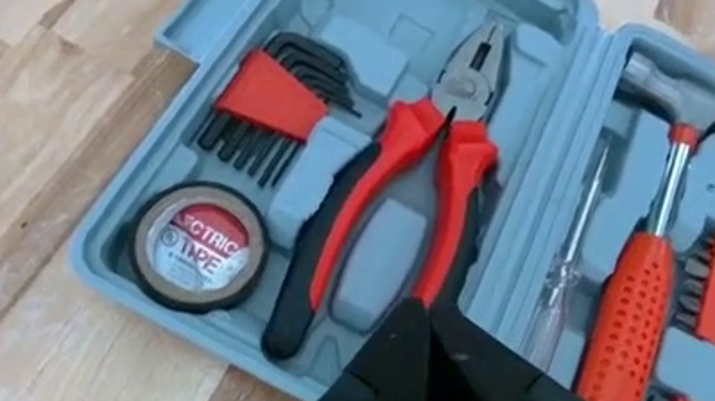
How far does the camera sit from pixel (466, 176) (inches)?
Depth: 8.4 in.
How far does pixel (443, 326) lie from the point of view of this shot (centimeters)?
8.8 cm, roughly.
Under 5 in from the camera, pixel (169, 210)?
no
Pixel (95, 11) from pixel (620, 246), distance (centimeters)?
Estimated: 22.8 cm.
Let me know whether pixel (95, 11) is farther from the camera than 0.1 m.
yes
